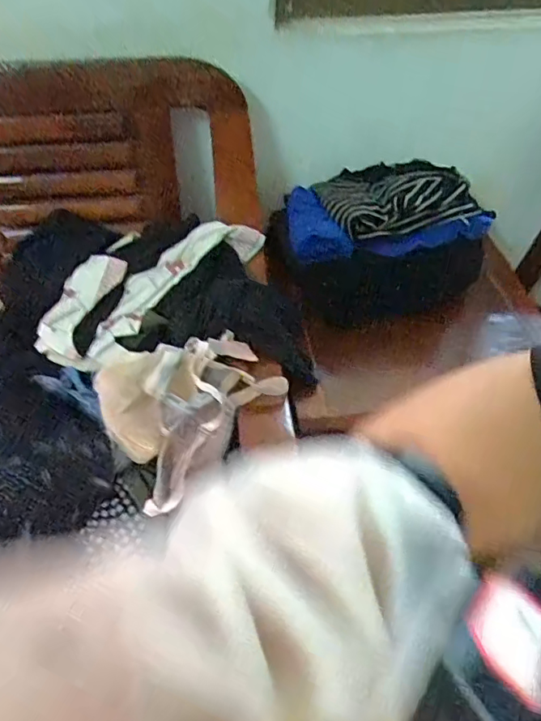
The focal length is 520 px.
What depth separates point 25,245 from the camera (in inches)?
35.06

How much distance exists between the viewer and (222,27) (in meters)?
0.922

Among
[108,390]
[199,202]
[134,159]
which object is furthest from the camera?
[199,202]

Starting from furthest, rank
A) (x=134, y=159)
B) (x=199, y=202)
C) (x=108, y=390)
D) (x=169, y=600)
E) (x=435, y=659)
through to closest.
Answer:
(x=199, y=202) → (x=134, y=159) → (x=108, y=390) → (x=435, y=659) → (x=169, y=600)

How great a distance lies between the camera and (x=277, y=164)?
0.976 metres

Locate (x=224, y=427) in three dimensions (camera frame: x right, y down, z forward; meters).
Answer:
(-0.063, 0.092, 0.718)

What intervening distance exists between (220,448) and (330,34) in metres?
0.638

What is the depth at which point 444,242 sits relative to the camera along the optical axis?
0.876 metres

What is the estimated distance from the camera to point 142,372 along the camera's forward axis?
686mm

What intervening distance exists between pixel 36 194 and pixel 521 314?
900mm

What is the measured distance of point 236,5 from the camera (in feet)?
2.741

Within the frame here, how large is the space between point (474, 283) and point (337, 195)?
0.992 feet

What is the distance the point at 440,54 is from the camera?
2.822 ft

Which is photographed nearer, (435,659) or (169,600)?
(169,600)

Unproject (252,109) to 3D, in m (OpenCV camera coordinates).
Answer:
(-0.029, -0.403, 0.841)

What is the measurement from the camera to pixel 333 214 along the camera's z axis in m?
0.855

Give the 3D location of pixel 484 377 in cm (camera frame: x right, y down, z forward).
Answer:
(9.8, 0.8, 23.9)

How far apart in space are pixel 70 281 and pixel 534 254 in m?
1.129

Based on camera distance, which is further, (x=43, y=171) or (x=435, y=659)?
(x=43, y=171)

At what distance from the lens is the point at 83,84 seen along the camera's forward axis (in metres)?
0.703

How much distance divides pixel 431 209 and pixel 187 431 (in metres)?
0.525

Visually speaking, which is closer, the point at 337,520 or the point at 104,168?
the point at 337,520
